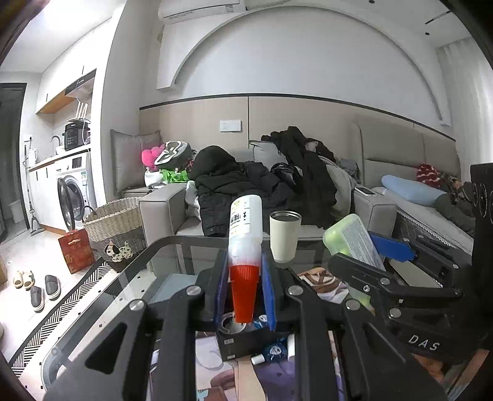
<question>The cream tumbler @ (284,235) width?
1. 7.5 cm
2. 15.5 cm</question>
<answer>1</answer>
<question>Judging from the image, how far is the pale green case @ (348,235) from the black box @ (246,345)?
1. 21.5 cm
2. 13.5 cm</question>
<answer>1</answer>
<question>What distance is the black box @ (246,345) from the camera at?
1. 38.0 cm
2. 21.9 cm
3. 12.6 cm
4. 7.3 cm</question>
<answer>2</answer>
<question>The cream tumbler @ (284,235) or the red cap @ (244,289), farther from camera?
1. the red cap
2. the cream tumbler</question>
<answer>2</answer>
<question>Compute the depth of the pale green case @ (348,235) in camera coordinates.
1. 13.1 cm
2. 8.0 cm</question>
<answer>1</answer>
